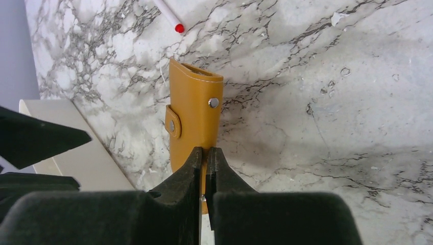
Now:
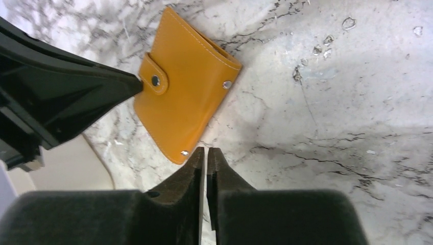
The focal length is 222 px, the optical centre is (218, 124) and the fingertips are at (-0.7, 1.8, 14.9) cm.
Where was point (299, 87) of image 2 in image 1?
[312, 119]
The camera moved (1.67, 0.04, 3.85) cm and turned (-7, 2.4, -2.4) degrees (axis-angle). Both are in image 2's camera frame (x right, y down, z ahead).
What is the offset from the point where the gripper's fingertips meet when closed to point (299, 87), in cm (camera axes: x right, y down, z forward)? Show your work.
In image 1: (312, 119)
Lens distortion: small
Without the rotation = (312, 119) rotated by (7, -2.4, 2.4) degrees = (303, 96)
Parallax in y = 96 - 87 = 9 px, too small to triangulate
Estimated depth ≈ 13.3 cm
Right of the camera = (x - centre x) × depth / focal length = (299 - 218) × 13.3 / 222 = 4.9 cm
Down from the camera = (y - centre y) × depth / focal length = (87 - 124) × 13.3 / 222 = -2.2 cm
From the fingertips = (right, down, depth) - fingertips = (4.9, -2.2, 13.3) - (-0.7, 1.8, 14.9) = (5.6, -4.0, -1.6) cm
Would the fingertips close on that exact spot? no
